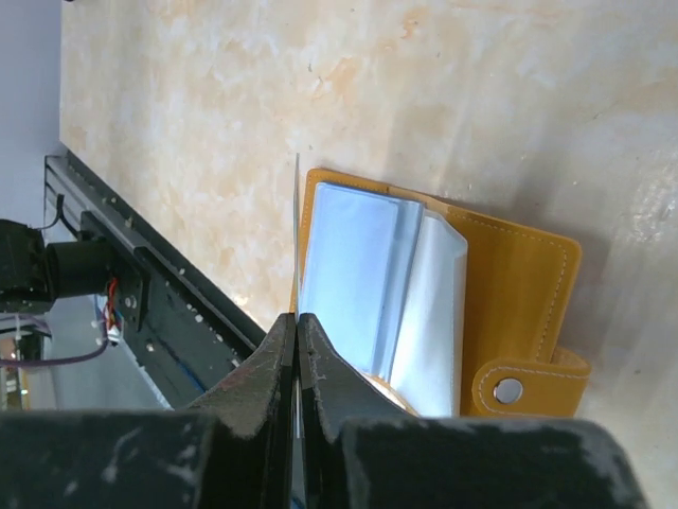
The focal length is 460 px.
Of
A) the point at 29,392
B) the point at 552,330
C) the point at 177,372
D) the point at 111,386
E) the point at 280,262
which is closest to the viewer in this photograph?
the point at 552,330

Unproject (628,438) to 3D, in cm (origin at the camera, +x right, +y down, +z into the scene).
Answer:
(10.5, 6.7, 17.1)

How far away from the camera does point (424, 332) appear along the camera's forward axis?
0.20 metres

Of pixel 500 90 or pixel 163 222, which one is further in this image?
pixel 163 222

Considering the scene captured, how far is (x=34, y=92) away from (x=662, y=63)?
0.76m

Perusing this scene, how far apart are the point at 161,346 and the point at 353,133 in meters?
0.30

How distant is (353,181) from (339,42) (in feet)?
0.25

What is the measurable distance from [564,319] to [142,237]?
415mm

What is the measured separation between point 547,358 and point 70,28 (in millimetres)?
666

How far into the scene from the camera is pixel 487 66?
19.6 centimetres

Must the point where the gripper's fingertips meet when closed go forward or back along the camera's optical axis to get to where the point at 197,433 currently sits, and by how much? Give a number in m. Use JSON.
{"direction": "back", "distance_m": 0.117}

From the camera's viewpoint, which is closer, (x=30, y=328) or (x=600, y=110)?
(x=600, y=110)

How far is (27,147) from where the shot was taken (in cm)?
67.2

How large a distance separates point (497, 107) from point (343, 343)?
0.14 m

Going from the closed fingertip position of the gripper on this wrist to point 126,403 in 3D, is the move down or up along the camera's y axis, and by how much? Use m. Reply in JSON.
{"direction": "down", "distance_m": 0.155}

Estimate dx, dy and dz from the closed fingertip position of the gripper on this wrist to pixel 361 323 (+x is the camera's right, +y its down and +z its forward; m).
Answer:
(0.025, 0.015, 0.097)

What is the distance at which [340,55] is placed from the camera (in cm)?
25.2

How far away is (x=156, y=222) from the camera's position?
43.7 centimetres

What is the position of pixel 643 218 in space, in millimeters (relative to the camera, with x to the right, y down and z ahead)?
(104, -12, 163)

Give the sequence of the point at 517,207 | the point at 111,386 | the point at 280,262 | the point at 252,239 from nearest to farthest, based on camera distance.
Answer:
the point at 517,207
the point at 280,262
the point at 252,239
the point at 111,386

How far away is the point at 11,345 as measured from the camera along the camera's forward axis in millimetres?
862

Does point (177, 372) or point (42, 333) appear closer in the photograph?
point (177, 372)

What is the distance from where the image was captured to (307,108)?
0.27 m

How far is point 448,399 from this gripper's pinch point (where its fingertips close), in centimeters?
8.5

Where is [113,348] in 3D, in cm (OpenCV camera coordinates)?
(-27.4, 11.4, 53.8)

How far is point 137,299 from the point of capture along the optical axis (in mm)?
462

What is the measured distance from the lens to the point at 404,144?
228mm
